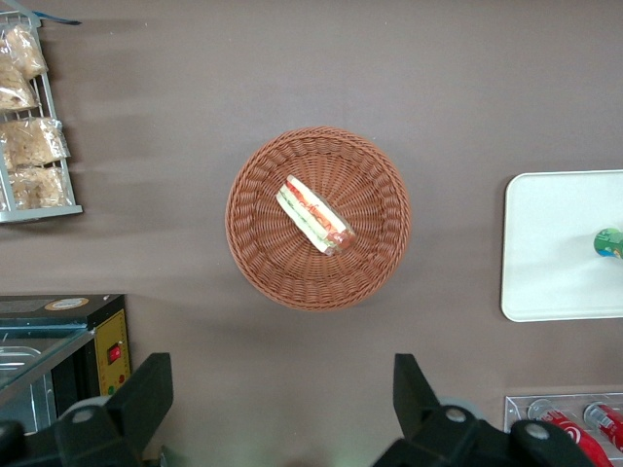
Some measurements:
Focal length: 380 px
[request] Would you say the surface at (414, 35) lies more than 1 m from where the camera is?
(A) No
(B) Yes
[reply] (A)
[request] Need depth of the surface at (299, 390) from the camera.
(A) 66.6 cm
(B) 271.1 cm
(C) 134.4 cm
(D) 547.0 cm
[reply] (A)
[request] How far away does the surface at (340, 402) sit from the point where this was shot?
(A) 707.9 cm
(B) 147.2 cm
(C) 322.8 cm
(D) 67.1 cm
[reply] (D)
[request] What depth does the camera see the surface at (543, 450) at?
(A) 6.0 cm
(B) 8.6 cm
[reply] (B)
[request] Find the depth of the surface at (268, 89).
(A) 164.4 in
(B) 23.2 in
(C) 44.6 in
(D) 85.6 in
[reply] (B)
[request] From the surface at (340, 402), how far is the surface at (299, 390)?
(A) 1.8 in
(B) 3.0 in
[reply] (B)
